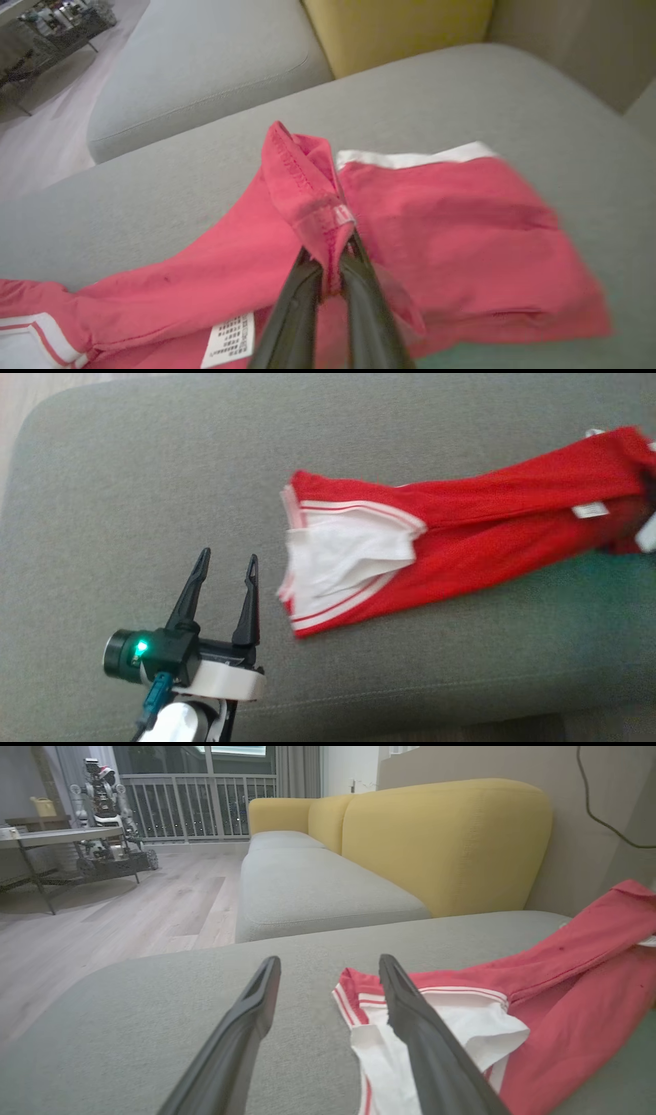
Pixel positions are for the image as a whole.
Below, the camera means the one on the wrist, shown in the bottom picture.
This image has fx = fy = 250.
<question>If you measured straight from the yellow backrest @ (446, 844) to the spot at pixel (66, 809) with a ruler, what would you get?
A) 10.8 ft
B) 5.8 ft</question>
<answer>A)</answer>
<question>Which sits in front relative to the camera, the spot at pixel (153, 879) or the yellow backrest @ (446, 844)?
A) the spot at pixel (153, 879)
B) the yellow backrest @ (446, 844)</question>
<answer>B)</answer>
<question>Please identify which of the spot at pixel (72, 903) and the spot at pixel (308, 823) is nearest the camera.
A) the spot at pixel (72, 903)
B) the spot at pixel (308, 823)</question>
<answer>A)</answer>
<question>For the log: distance between the spot at pixel (119, 889) and the spot at pixel (350, 975)?
A) 4.7 ft
B) 8.0 ft</question>
<answer>B)</answer>
<question>What depth would a depth sensor at the camera report for the spot at pixel (119, 889)?
A) 6.4 ft
B) 28.9 ft
C) 13.6 ft
D) 3.0 ft</question>
<answer>A)</answer>
<question>How far away does the spot at pixel (566, 848) sit from the point where this was shot?
A) 2.2 ft
B) 1.3 ft</question>
<answer>A)</answer>
